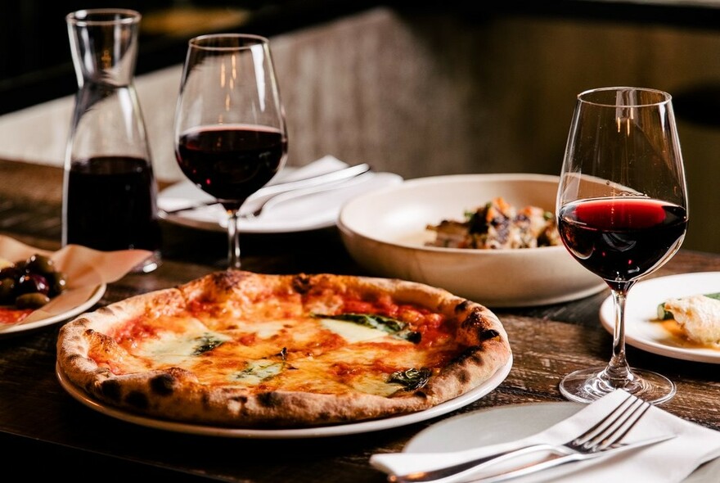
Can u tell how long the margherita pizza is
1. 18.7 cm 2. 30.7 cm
2.
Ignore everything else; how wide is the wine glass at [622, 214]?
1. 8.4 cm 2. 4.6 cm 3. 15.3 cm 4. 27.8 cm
1.
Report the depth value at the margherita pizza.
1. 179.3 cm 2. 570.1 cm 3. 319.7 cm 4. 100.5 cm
4.
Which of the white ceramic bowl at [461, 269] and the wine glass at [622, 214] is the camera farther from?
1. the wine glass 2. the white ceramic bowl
2.
